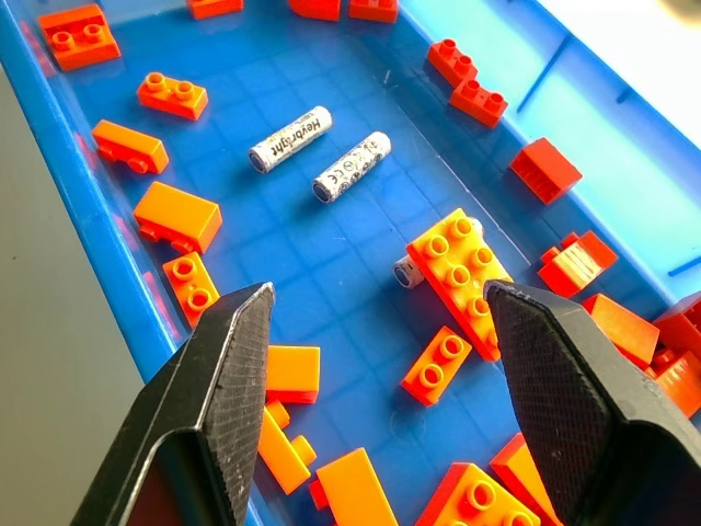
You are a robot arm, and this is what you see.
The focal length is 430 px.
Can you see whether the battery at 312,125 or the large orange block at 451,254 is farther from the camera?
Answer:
The battery.
